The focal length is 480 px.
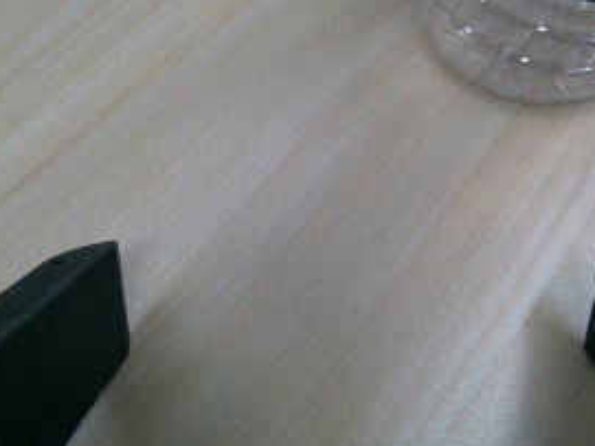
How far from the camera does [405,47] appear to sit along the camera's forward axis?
0.133 metres

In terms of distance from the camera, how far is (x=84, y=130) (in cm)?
12.3

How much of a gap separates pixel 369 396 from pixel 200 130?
7.5 centimetres

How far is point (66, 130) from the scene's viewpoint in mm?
123

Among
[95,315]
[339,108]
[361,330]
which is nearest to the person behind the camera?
[95,315]

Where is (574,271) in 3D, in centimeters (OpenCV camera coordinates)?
(6.0, 1.0, 10.1)

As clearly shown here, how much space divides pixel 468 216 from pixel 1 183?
112 millimetres

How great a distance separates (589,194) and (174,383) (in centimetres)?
10.2

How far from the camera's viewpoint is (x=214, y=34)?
0.453ft

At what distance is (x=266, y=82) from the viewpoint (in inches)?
5.07

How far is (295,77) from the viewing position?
0.129 metres

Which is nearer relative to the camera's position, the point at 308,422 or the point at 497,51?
the point at 308,422

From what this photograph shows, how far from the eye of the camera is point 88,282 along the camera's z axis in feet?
0.238

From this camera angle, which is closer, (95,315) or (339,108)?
(95,315)

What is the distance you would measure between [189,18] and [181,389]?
4.15 inches

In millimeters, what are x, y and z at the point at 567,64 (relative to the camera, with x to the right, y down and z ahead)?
(62, -36, 107)

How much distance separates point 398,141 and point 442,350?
52 millimetres

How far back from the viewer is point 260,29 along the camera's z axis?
5.44 inches

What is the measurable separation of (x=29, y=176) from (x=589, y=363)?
13.2 centimetres

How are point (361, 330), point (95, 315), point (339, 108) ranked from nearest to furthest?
point (95, 315) → point (361, 330) → point (339, 108)

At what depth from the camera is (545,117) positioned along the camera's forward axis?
120 mm

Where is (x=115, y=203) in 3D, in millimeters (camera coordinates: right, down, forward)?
(-43, -5, 113)

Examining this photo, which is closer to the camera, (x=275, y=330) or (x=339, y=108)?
(x=275, y=330)
